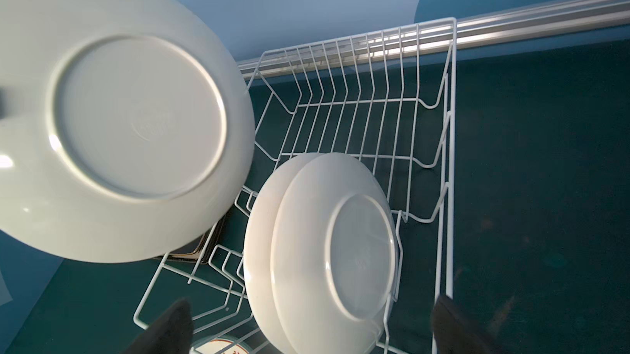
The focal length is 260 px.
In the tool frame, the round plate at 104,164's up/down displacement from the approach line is 9 mm up.
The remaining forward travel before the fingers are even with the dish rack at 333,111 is 434 mm.
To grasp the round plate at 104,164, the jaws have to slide left.
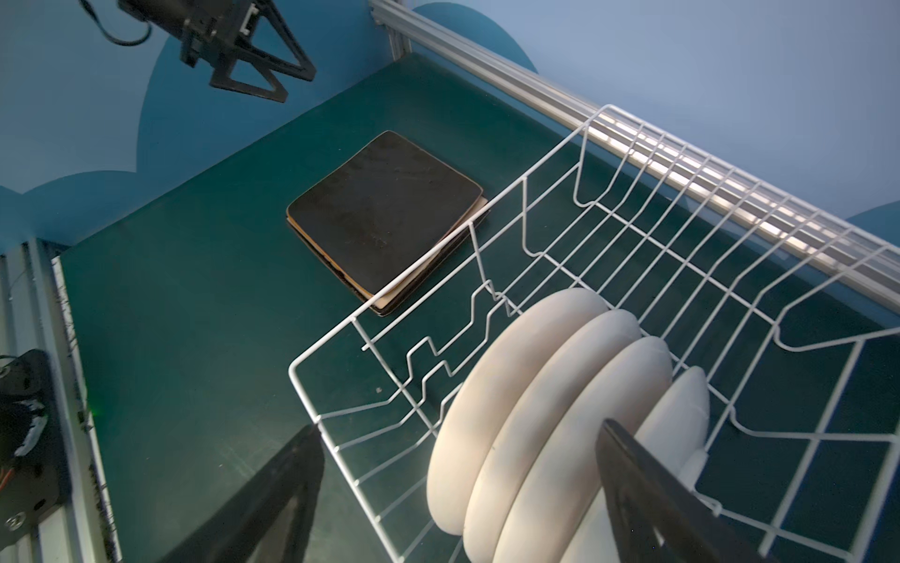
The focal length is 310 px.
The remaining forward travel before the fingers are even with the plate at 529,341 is 84 mm.
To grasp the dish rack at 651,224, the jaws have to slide right.
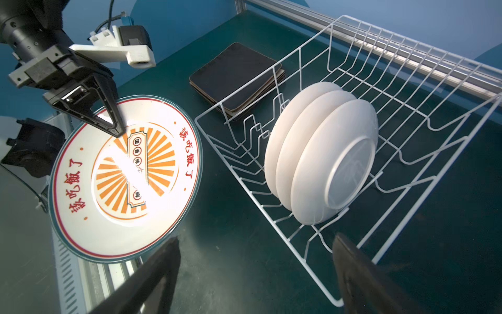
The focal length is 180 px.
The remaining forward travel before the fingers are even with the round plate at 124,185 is 128 mm.
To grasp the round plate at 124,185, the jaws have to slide left.
